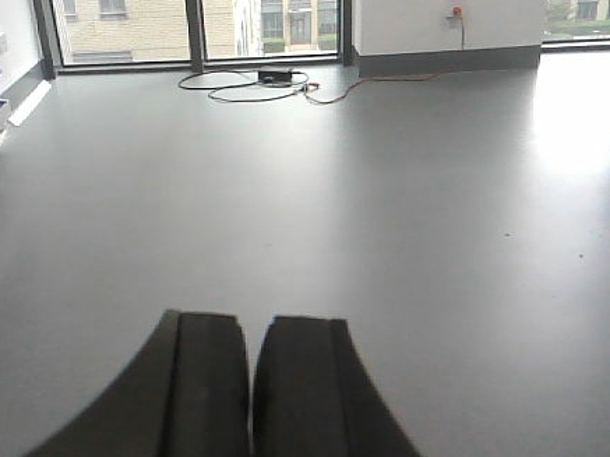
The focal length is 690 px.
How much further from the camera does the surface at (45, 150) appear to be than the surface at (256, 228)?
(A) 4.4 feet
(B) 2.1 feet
(B)
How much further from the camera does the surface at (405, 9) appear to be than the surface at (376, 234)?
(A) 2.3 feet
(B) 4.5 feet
(B)
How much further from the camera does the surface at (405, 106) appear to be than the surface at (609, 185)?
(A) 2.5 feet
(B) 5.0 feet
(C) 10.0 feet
(A)
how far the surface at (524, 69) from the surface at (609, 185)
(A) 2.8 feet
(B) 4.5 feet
(B)
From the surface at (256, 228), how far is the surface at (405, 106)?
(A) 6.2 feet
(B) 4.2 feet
(B)
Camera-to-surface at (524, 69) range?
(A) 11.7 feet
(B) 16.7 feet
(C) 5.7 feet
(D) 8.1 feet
(A)
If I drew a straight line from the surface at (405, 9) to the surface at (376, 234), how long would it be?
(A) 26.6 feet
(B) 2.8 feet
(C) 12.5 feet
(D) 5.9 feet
(D)
